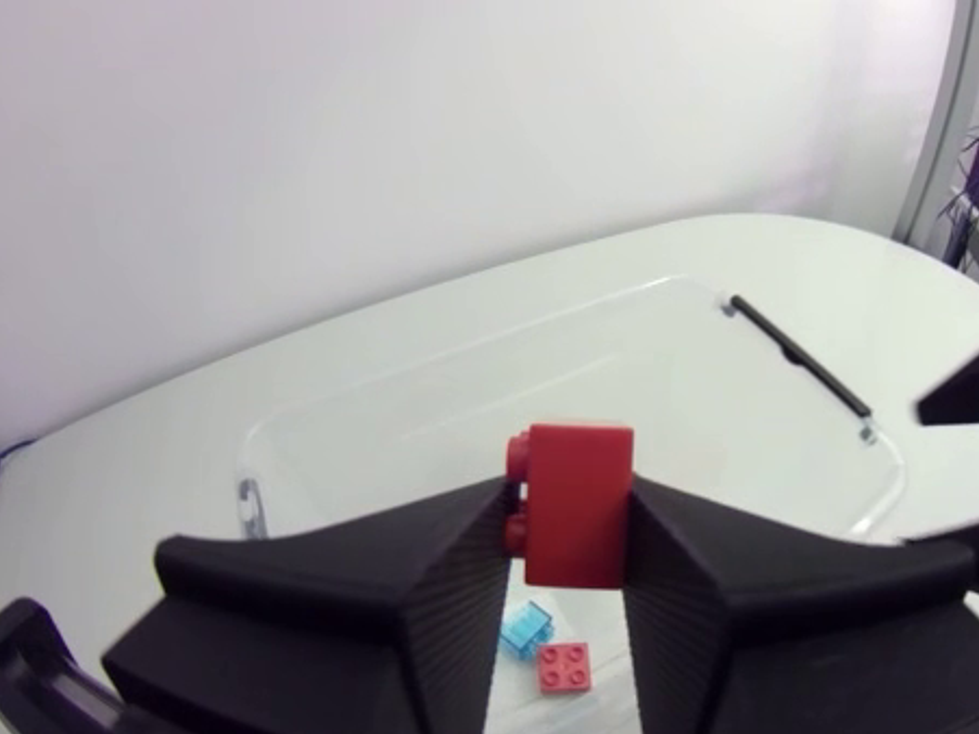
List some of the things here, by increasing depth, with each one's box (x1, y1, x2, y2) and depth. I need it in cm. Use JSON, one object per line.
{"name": "blue toy brick", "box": [499, 602, 554, 660], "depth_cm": 27.7}
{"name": "clear plastic tray", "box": [239, 278, 903, 539], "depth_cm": 31.1}

